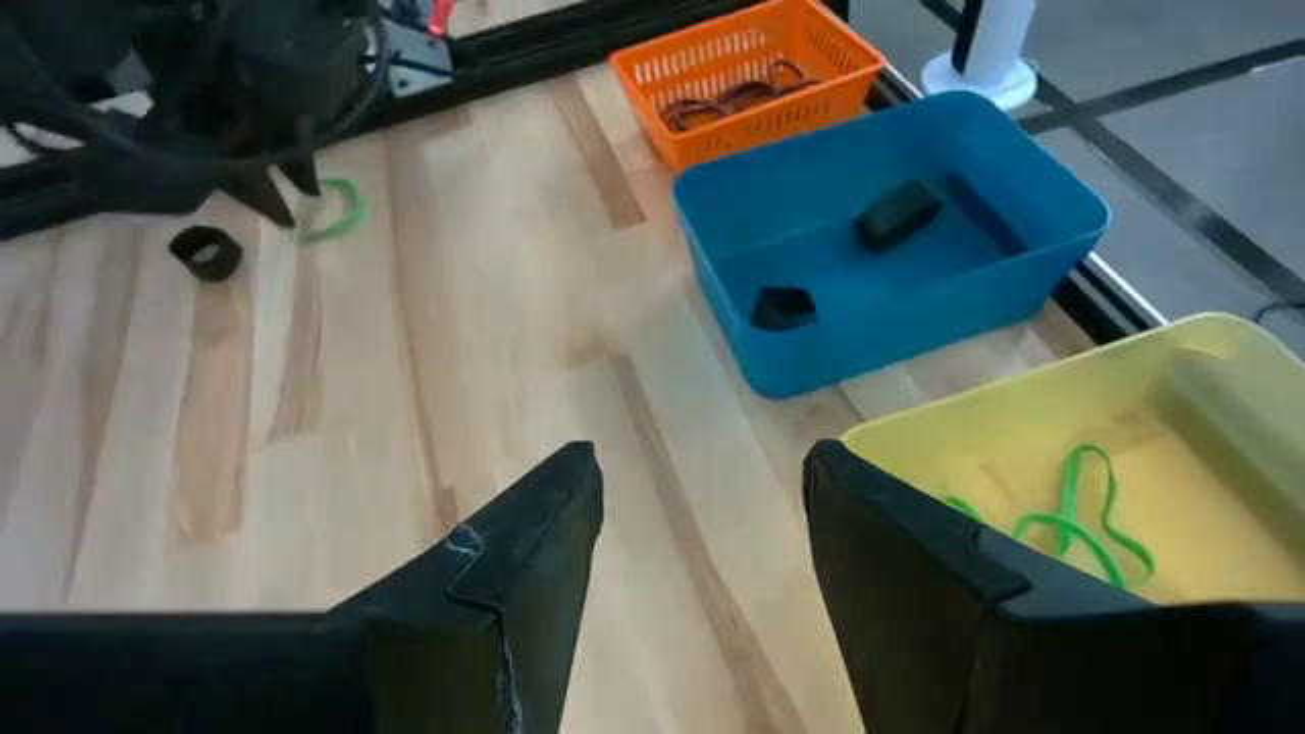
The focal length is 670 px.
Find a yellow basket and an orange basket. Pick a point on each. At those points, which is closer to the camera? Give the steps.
Yellow basket: pixel (1185, 396), depth ≈ 29.0 cm
Orange basket: pixel (718, 54), depth ≈ 47.9 cm
Comparison: 29.0 < 47.9
Closer: yellow basket
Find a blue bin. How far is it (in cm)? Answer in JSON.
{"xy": [771, 202], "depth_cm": 39.0}
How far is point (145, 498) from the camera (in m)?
0.36
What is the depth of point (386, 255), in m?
0.45
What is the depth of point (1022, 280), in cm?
31.1
